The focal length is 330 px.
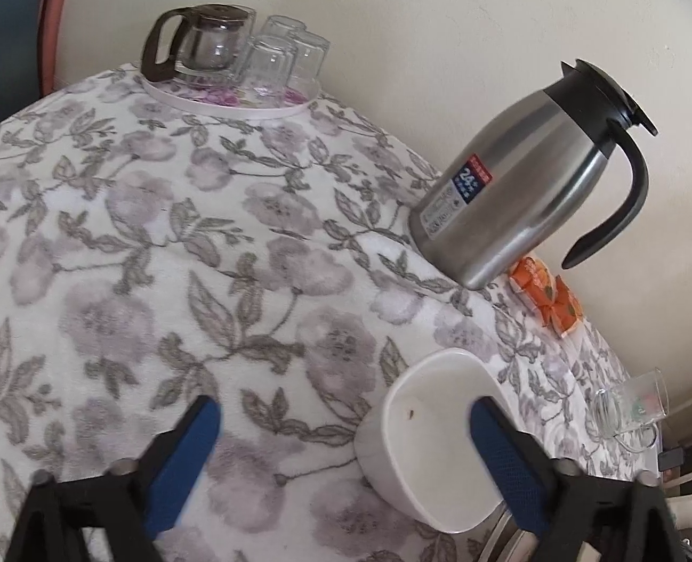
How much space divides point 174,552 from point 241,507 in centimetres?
5.3

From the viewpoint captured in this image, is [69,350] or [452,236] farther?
[452,236]

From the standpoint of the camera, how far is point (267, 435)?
18.4 centimetres

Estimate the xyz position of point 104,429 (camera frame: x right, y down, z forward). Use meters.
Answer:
(-0.143, 0.084, 0.139)

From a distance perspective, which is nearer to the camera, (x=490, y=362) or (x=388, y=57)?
(x=490, y=362)

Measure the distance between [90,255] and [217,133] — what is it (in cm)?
19.7

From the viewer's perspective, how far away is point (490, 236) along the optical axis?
0.965 feet

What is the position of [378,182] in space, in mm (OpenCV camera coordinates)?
(39, -120, 385)

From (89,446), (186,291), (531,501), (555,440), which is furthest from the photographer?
(555,440)

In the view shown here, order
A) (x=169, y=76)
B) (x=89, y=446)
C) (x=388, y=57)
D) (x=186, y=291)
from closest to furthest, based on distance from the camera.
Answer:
1. (x=89, y=446)
2. (x=186, y=291)
3. (x=169, y=76)
4. (x=388, y=57)

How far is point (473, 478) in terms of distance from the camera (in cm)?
19.8

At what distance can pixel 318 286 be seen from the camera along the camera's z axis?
252 millimetres

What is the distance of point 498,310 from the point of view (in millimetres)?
335

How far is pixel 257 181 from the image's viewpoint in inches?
11.82

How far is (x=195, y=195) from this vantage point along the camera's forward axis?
0.26 metres

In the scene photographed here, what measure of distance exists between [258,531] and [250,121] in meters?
0.40

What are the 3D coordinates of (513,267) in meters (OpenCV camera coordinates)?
(0.205, -0.020, 0.366)

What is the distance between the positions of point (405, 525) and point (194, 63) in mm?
545

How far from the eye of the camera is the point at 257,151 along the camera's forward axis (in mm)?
325

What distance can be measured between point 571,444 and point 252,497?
0.38 m

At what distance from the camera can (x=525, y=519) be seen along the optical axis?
2.43 inches

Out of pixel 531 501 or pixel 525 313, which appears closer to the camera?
pixel 531 501

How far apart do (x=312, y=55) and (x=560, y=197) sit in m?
0.35
